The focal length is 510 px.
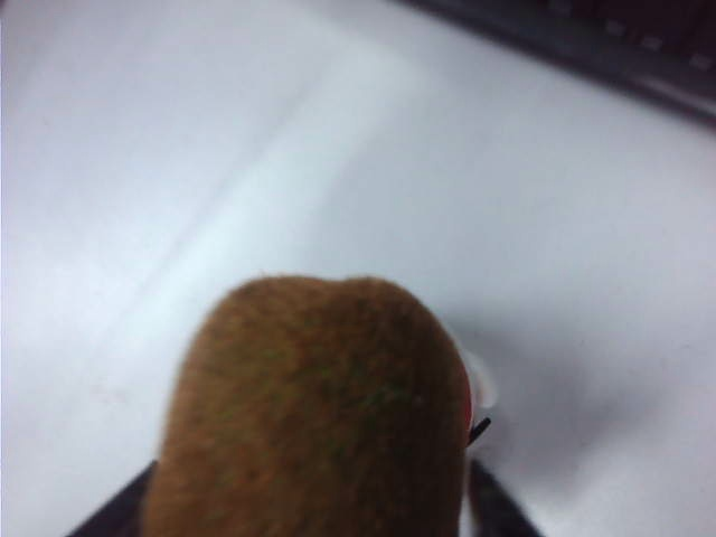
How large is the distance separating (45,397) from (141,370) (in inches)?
1.69

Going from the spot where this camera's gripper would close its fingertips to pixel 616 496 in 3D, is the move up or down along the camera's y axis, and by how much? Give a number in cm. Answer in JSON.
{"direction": "down", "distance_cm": 3.1}

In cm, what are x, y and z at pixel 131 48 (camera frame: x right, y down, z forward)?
(-9.0, -8.5, 19.8)

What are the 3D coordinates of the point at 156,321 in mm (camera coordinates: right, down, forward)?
(-77, 20, 188)

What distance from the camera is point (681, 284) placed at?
153 millimetres

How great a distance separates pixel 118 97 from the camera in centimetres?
19.8

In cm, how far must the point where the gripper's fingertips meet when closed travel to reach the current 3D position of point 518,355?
8.8

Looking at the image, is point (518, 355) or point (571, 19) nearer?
point (571, 19)

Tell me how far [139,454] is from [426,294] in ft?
0.393

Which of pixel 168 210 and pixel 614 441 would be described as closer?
pixel 614 441

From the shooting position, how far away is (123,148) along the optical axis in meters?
0.196

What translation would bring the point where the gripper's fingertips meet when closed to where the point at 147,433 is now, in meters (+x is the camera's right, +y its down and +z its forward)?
(-0.070, 0.023, 0.090)

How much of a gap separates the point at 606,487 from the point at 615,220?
0.081 meters

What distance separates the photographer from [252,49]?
7.37 inches

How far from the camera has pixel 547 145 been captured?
16.3 centimetres

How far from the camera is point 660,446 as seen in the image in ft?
0.496

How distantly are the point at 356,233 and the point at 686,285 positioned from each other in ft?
0.337

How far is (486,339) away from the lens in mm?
164

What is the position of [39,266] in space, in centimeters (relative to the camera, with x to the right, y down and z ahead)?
(-12.7, 0.0, 20.1)

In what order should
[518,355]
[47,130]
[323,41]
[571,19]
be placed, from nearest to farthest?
[571,19] → [518,355] → [323,41] → [47,130]

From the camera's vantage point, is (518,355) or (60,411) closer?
(518,355)

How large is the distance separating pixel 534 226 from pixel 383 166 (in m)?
0.054

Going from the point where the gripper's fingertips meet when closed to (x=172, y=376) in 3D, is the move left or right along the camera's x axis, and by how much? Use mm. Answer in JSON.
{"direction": "left", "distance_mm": 61}

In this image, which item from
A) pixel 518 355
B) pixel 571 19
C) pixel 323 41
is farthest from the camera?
pixel 323 41

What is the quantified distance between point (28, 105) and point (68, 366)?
0.107 m

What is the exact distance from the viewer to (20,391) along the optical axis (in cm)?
19.9

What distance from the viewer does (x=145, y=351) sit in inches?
7.42
